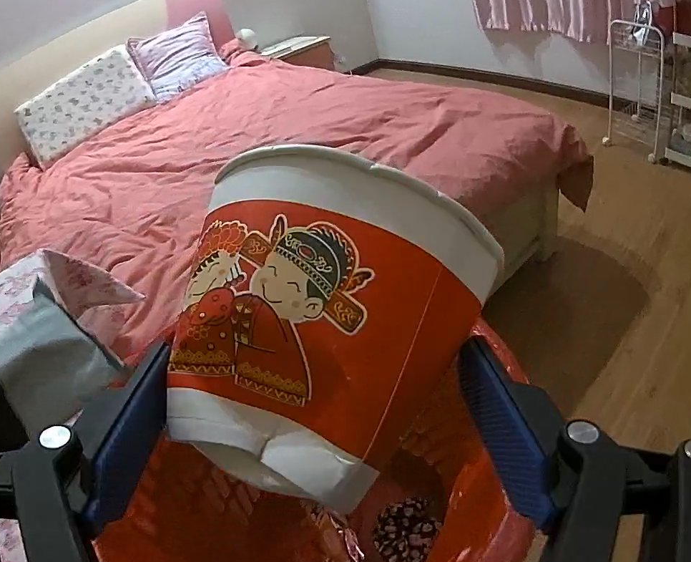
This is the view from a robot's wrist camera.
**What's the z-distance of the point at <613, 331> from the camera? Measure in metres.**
0.978 metres

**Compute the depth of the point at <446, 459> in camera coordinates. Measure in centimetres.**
36.2 centimetres

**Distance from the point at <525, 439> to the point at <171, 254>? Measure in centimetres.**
85.5 centimetres

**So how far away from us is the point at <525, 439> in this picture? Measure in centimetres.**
7.6 centimetres

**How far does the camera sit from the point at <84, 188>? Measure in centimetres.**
128.4 centimetres

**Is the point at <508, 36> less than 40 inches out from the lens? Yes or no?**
no

